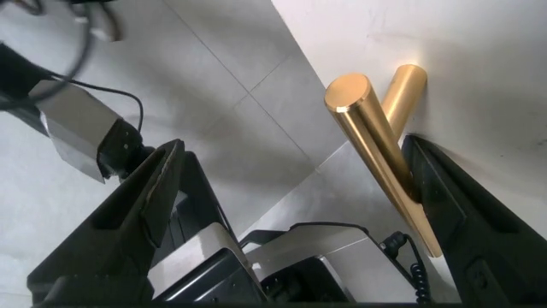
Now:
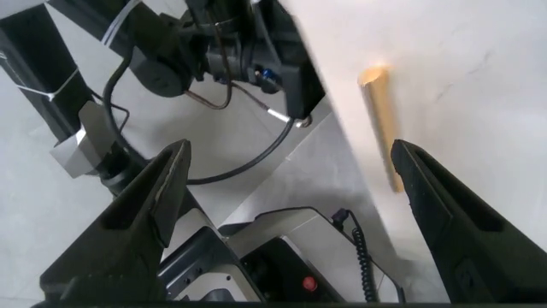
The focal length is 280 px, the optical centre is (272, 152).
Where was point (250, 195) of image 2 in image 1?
[294, 197]
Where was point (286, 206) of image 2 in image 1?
[331, 218]
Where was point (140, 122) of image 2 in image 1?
[171, 116]
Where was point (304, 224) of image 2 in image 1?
[349, 246]
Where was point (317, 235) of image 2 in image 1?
[362, 263]
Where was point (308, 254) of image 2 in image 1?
[349, 284]
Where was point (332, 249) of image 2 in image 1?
[378, 285]
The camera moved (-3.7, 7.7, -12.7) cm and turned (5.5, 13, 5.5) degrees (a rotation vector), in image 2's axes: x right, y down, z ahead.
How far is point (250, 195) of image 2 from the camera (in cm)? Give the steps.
In image 1: (294, 197)
Lens distortion: small
With the camera's turn undone = (294, 197) rotated by (-5.5, -13, -5.5) degrees = (236, 226)
Shift in y = 226 - 195 = 31 px
Pixels from centre = 226 - 152 = 74 px
Depth = (focal length · move down - pixels from centre · move ahead) / shift = (280 · 7.7 - 74 · (-12.7)) / 31 = (2156 - (-939.8)) / 31 = 3095.8 / 31 = 99.9 cm
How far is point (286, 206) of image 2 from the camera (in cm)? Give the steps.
In image 1: (331, 218)
Lens distortion: small
With the camera's turn undone = (331, 218) rotated by (-5.5, -13, -5.5) degrees = (275, 242)
Shift in y = 242 - 206 = 36 px
Pixels from centre = 242 - 152 = 90 px
Depth = (focal length · move down - pixels from centre · move ahead) / shift = (280 · 7.7 - 90 · (-12.7)) / 36 = (2156 - (-1143)) / 36 = 3299 / 36 = 91.6 cm
